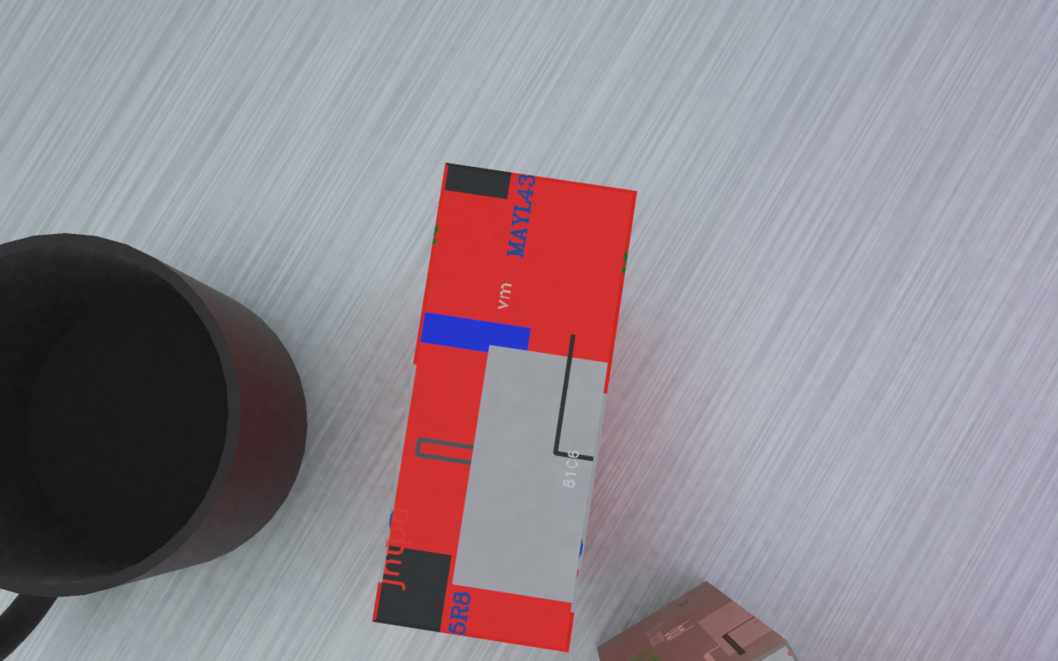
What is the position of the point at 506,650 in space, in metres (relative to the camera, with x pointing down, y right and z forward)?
(0.098, -0.007, 0.480)

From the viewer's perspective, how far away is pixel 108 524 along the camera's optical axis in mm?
481

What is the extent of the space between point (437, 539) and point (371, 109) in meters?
0.222

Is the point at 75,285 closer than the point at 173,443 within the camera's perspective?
Yes

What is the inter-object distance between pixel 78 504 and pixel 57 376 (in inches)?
1.58

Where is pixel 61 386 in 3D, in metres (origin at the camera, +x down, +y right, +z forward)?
(0.017, -0.145, 0.485)

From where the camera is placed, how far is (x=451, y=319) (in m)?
0.308

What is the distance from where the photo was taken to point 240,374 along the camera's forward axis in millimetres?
388

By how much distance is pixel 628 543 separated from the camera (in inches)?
18.97

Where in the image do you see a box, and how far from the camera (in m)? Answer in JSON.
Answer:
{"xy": [505, 407], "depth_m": 0.307}

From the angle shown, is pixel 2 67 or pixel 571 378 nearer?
pixel 571 378

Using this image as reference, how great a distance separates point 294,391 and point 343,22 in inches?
4.72

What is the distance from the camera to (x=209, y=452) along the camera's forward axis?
482mm

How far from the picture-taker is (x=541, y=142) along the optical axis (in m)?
0.493

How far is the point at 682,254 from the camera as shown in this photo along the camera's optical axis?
489 mm

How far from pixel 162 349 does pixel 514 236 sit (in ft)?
0.685

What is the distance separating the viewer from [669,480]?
0.483 m
